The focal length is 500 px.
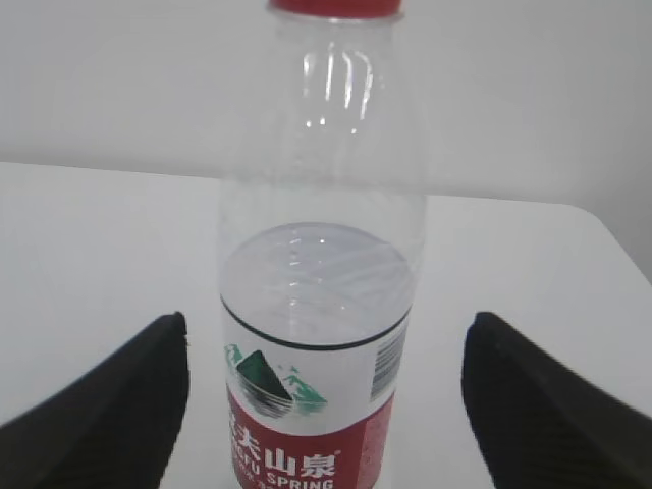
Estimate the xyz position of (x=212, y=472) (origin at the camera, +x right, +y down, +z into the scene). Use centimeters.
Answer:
(-5.5, 11.7, 23.9)

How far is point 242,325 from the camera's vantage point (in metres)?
0.149

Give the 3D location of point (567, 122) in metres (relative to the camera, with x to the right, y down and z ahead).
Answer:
(0.215, -0.093, 0.452)

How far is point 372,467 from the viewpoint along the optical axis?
188 mm

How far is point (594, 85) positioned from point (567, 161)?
7.3 cm

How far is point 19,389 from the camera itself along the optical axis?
0.898ft

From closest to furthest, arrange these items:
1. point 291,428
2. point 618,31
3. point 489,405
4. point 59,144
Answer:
point 489,405, point 291,428, point 618,31, point 59,144

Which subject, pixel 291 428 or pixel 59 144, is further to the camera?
pixel 59 144

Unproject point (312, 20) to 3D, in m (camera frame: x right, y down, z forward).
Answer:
(-0.013, -0.169, 0.415)

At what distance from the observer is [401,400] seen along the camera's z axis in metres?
0.279

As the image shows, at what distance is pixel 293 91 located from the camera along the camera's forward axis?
450mm

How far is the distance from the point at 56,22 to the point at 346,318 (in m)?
0.424

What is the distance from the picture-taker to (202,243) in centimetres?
39.6

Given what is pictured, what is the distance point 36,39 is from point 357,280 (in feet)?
1.438

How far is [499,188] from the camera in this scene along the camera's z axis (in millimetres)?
493

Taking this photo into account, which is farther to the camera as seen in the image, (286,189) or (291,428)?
(286,189)

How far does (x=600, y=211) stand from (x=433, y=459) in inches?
14.07

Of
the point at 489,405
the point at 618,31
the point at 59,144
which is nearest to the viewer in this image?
the point at 489,405

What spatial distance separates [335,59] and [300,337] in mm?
339

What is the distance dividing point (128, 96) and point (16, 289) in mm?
205

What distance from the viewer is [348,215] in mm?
445

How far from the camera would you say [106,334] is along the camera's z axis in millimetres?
311
